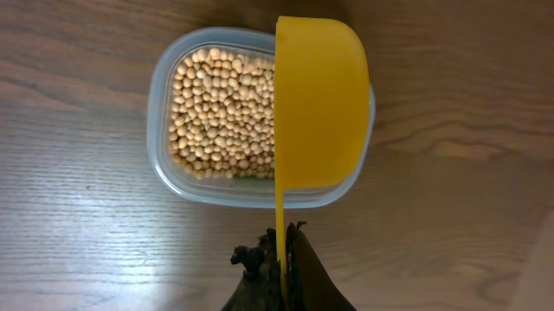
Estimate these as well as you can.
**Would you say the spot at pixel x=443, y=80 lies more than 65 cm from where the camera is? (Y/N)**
N.

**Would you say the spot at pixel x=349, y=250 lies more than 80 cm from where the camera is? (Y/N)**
N.

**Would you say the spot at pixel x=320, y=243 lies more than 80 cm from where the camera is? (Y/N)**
N.

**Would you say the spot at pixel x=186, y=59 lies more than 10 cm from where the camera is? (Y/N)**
Y.

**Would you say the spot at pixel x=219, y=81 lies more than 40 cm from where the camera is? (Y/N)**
N.

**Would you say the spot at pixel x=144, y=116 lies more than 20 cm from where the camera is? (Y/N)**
Y.

